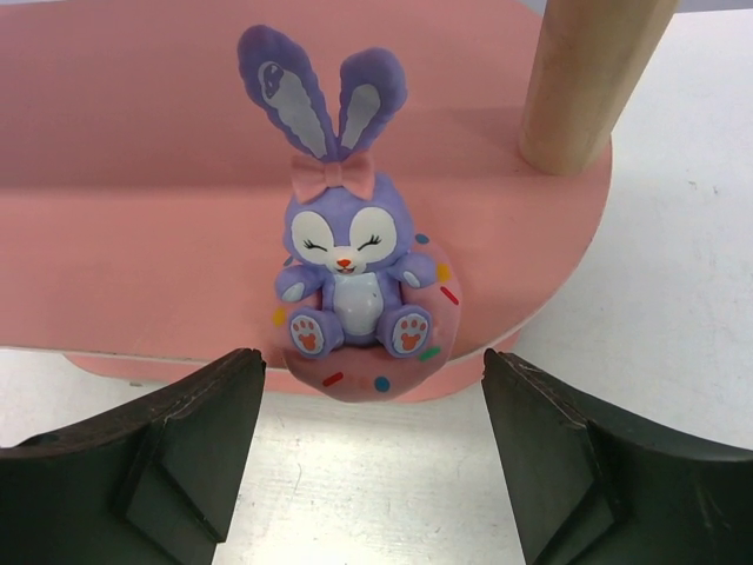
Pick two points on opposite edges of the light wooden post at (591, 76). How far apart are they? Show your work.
Real size ≈ 3.1 cm
Edges: (538, 48), (629, 96)
Size in the image = sqrt((629 - 538)^2 + (96 - 48)^2) = 103 px
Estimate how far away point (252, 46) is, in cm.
10.0
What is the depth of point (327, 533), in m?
0.319
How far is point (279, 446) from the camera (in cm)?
34.2
